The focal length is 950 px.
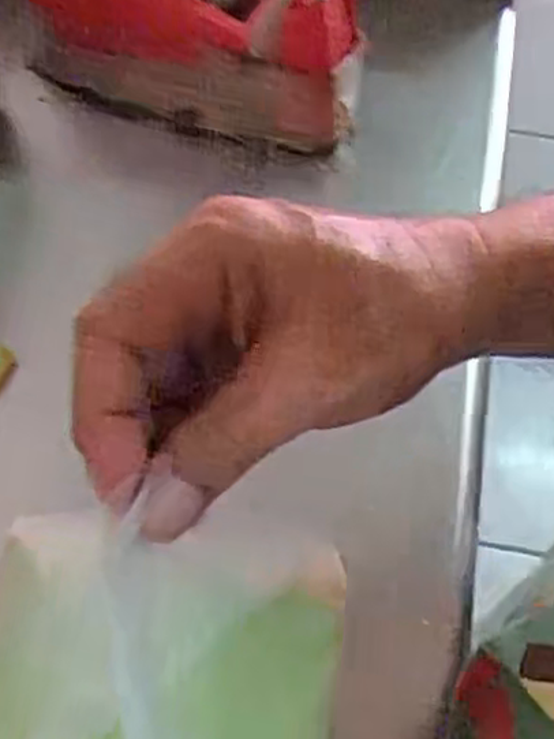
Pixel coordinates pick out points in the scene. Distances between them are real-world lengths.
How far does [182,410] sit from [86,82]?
36.5cm

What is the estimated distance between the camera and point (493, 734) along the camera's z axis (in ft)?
1.104

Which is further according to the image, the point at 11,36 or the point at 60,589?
the point at 11,36

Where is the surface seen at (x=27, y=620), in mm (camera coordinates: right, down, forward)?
(-78, 79, 310)

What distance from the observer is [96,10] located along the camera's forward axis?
53.4cm

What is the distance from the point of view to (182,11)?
0.514 metres

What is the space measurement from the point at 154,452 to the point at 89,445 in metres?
0.018

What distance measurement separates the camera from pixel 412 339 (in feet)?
0.899

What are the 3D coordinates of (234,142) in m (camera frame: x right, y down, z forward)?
(-0.026, -0.135, 0.560)

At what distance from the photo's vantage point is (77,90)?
1.874 ft

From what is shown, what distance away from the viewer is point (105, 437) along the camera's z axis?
0.846 feet

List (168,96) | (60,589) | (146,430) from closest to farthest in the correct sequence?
(146,430), (60,589), (168,96)

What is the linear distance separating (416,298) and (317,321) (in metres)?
0.029

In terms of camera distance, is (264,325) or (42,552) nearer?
(264,325)

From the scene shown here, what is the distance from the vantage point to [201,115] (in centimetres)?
55.3

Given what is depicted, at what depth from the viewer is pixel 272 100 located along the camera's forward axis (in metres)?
0.532

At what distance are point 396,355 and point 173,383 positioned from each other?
6.4 centimetres

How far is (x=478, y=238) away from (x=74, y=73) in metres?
0.362

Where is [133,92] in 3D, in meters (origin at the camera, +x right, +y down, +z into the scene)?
(-0.086, -0.165, 0.560)

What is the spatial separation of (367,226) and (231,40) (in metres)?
0.280

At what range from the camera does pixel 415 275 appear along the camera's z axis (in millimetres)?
269

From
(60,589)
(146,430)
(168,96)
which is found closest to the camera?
(146,430)

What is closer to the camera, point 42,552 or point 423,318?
point 423,318
